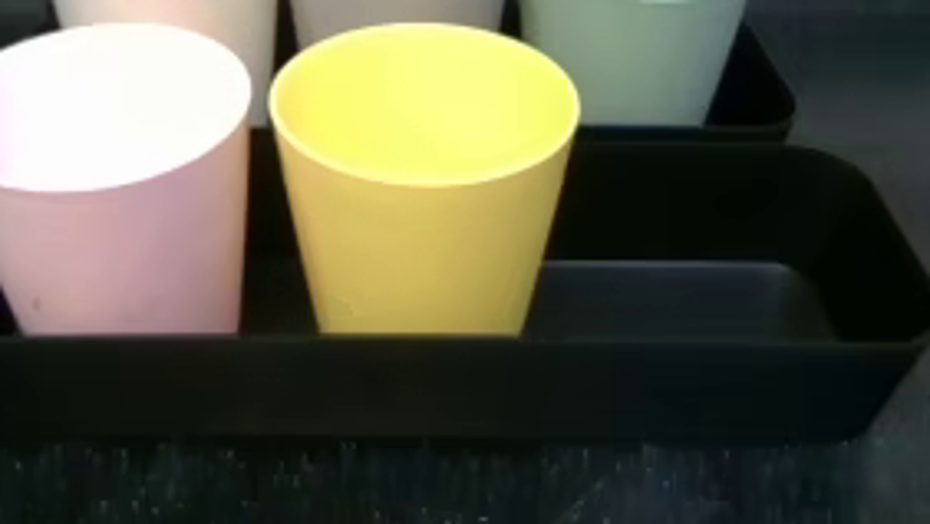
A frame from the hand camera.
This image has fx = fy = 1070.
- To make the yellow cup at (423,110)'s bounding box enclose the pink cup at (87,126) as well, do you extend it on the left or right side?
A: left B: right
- A
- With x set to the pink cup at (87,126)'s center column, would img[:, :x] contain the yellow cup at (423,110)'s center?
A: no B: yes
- A
